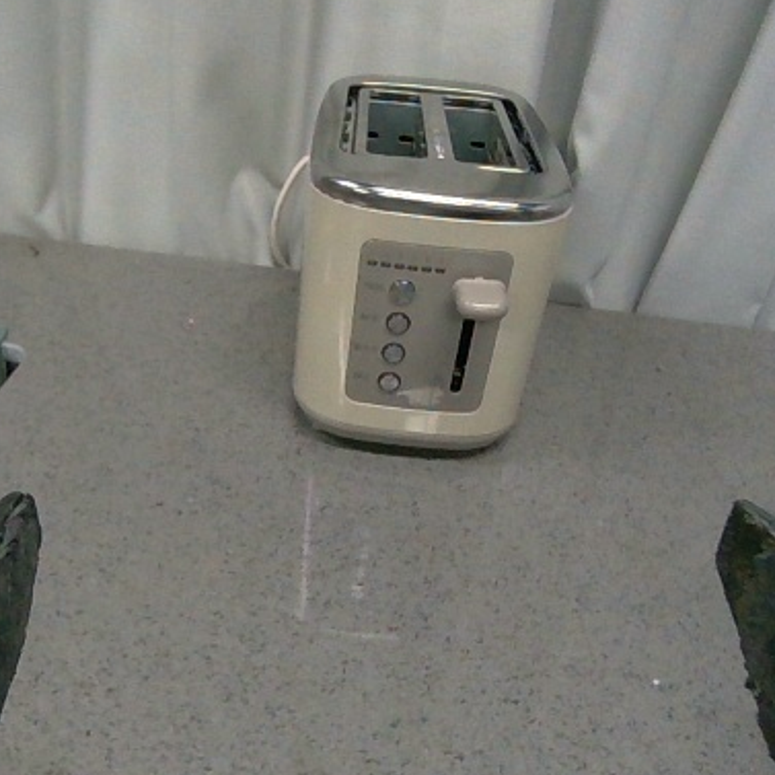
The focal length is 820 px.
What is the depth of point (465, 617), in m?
0.436
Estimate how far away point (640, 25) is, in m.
0.582
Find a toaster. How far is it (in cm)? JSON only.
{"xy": [434, 186], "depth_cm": 44.3}
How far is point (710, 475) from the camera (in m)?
0.545
